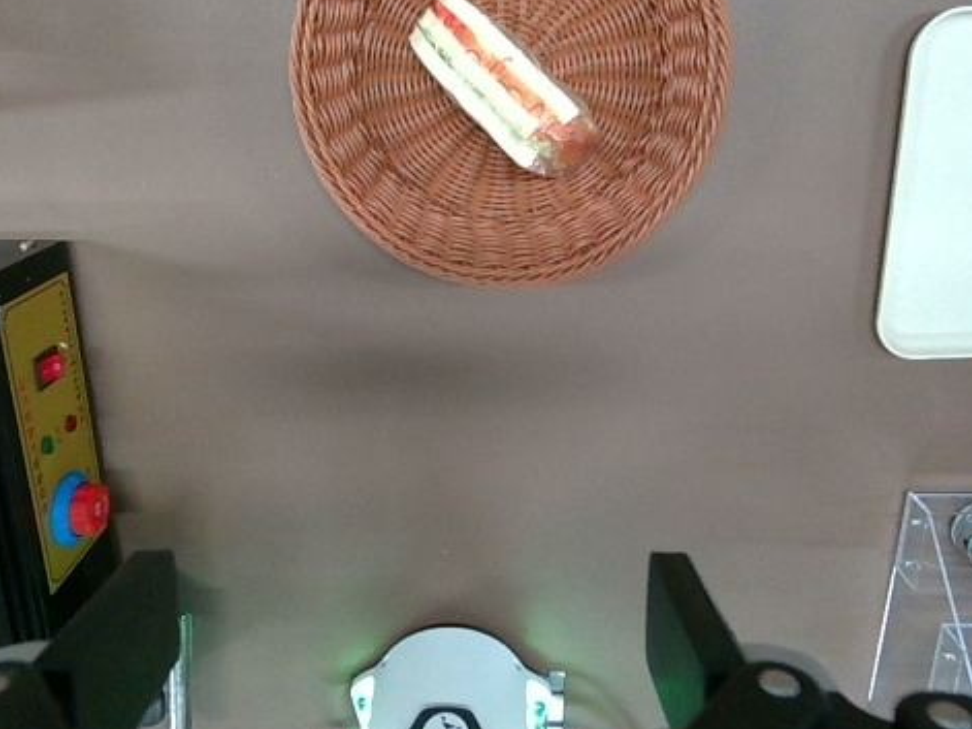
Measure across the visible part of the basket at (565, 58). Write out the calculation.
True size ≈ 29.2 cm
Endpoints: (292, 58), (729, 58)
Apparent size = 729 - 292 = 437 px
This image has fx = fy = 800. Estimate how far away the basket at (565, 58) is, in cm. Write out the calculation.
Distance = focal length · true size / apparent size = 800 · 29.2 / 437 = 53.5 cm
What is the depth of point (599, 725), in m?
0.780
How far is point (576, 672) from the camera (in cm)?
76.0
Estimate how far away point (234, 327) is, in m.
0.658
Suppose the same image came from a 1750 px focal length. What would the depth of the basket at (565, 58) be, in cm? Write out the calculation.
Distance = focal length · true size / apparent size = 1750 · 29.2 / 437 = 116.9 cm
